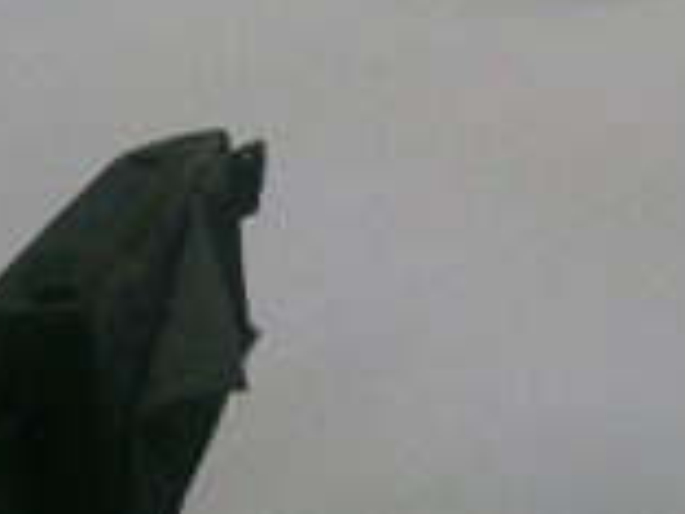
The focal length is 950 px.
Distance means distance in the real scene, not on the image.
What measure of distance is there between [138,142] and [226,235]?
0.109 metres

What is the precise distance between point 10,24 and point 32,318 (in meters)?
0.184

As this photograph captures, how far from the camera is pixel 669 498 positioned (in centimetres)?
14.8

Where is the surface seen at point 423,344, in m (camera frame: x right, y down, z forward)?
(0.015, 0.016, 0.171)

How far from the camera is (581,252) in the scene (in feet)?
0.620

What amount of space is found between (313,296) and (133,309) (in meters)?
0.095

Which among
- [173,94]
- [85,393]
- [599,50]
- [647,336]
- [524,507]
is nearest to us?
[85,393]

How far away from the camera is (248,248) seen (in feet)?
0.617

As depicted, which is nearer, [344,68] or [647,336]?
[647,336]

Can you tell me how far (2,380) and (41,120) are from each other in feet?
0.476

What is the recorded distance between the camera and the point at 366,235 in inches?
7.54

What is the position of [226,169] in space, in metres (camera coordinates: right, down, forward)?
(-0.012, -0.010, 0.108)

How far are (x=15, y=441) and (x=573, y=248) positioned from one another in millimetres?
133

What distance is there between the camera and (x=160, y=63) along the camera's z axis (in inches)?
9.15

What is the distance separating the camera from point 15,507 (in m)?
0.081

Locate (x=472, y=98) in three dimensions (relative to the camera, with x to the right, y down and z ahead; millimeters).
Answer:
(32, -38, 227)

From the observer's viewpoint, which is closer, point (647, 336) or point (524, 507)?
point (524, 507)

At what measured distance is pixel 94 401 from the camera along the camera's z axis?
0.079 metres

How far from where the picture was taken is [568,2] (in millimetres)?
263

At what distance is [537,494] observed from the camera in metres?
0.148

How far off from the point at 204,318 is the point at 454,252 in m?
0.097

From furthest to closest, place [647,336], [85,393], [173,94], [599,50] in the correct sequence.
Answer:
[599,50], [173,94], [647,336], [85,393]

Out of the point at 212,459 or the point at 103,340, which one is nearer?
the point at 103,340
